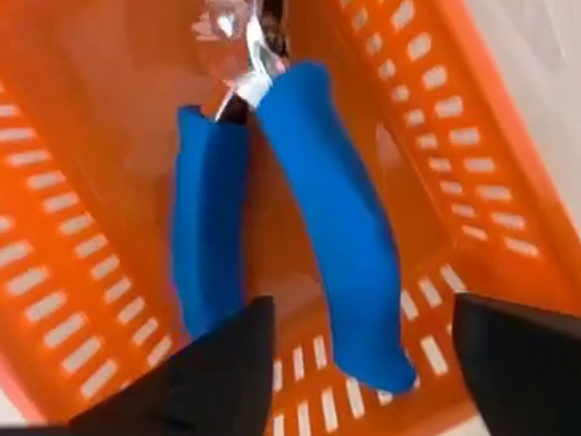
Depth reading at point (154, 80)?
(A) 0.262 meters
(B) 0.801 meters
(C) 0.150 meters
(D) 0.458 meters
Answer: C
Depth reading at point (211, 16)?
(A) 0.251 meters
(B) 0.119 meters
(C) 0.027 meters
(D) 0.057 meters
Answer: B
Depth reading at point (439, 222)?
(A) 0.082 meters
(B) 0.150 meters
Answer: B
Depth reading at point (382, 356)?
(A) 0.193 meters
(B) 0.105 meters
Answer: B
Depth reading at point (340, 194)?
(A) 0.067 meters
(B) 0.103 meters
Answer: B
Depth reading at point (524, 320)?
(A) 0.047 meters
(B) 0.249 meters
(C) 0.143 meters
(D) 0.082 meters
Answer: D
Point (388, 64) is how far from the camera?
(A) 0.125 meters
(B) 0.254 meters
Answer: A
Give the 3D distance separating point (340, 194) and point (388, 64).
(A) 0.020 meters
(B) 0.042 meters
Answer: B
